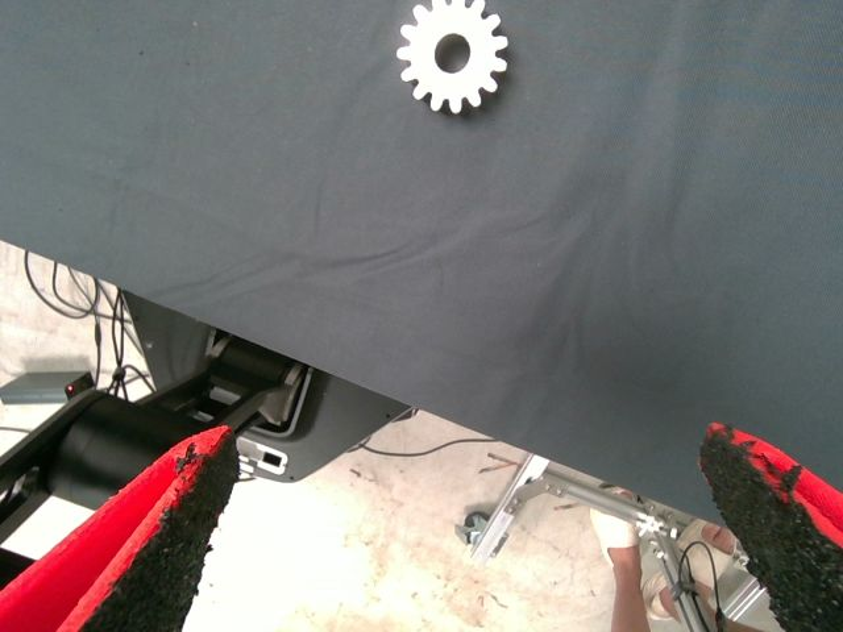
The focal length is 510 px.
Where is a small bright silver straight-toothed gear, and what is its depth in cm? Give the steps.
Location: (449, 19)
Opposite edges: (398, 56), (497, 56)
Size in the image = 497 - 398 = 99 px
True size ≈ 4.5 cm
Distance = focal length · true size / size in the image = 510 · 4.5 / 99 = 23.2 cm
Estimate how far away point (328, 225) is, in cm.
28.5
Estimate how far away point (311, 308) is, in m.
0.30
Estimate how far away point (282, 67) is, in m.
0.26
